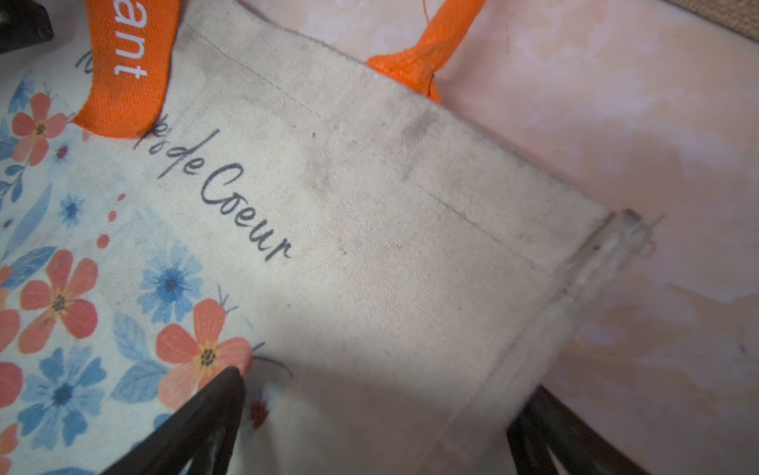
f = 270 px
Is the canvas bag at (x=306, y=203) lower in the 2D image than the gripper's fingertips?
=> No.
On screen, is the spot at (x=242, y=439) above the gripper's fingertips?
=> No.
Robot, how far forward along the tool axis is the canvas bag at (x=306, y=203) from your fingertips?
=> Looks like 3.5 cm.
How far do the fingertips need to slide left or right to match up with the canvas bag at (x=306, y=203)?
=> 2.6 cm left, more or less.
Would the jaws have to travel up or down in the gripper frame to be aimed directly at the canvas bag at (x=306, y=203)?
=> Go up.
